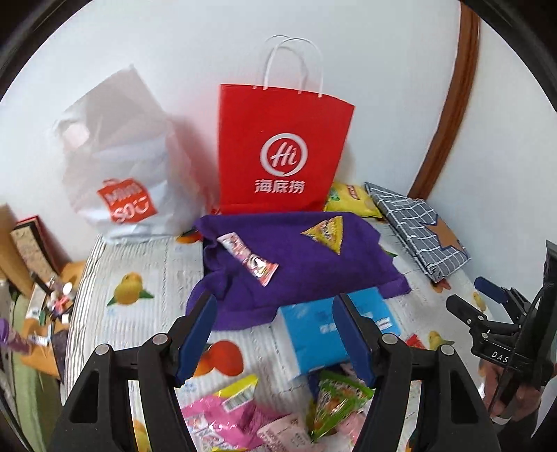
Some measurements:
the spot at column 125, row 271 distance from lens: 307 mm
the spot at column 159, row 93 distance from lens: 286 mm
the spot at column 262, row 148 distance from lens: 338 mm
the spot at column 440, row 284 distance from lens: 378 mm
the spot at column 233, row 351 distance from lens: 251 mm
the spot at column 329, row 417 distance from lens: 152 mm
